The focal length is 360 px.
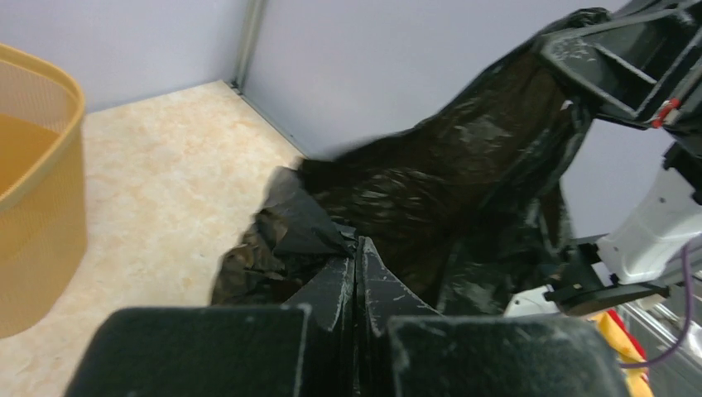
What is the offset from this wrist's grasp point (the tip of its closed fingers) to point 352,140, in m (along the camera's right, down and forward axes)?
(-0.012, -0.169, 0.772)

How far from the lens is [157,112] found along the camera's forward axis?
2.686 feet

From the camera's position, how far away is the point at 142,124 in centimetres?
78.2

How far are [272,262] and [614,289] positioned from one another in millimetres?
491

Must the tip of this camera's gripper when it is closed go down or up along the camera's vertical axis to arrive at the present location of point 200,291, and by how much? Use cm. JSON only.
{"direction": "down", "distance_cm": 14.3}

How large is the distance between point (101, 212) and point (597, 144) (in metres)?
0.881

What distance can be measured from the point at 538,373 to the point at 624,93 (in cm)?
27.4

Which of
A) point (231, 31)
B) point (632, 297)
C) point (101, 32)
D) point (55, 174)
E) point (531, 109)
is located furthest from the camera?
point (231, 31)

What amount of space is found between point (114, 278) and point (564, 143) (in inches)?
25.61

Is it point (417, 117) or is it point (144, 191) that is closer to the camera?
point (144, 191)

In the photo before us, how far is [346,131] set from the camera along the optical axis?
920 millimetres

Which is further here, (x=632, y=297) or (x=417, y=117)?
(x=417, y=117)

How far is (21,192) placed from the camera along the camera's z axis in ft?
1.061

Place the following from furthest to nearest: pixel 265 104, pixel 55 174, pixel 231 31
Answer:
pixel 265 104, pixel 231 31, pixel 55 174

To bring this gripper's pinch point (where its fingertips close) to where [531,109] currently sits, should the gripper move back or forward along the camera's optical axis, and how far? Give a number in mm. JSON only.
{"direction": "forward", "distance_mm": 72}

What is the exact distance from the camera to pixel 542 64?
224 mm

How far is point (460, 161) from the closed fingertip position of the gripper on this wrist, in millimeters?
98

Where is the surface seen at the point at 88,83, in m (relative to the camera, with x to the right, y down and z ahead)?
(-0.534, -0.230, 0.704)

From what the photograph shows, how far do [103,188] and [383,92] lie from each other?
597 millimetres

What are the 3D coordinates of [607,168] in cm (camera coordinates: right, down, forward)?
(44.2, -5.4, 62.6)

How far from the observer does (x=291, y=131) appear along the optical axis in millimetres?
985

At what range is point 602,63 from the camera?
0.747ft

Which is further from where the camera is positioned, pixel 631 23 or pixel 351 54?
pixel 351 54

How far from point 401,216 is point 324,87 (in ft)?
2.484

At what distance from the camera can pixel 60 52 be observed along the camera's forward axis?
62.6cm

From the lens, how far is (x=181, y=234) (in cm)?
66.7

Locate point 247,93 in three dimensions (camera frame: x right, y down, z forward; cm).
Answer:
(-32.0, -30.8, 104.0)
